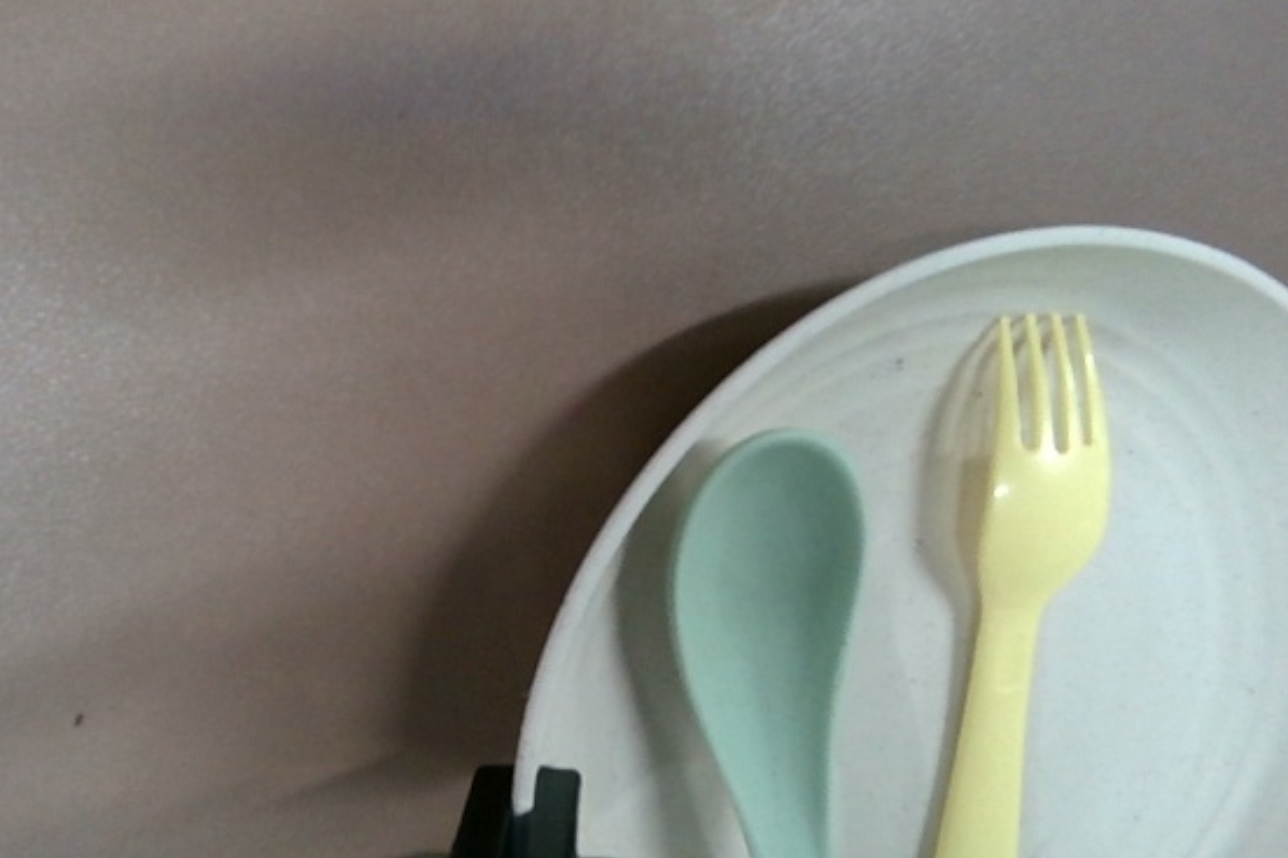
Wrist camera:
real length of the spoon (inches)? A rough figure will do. 3
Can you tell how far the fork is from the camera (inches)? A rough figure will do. 7
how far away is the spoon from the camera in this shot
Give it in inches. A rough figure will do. 6
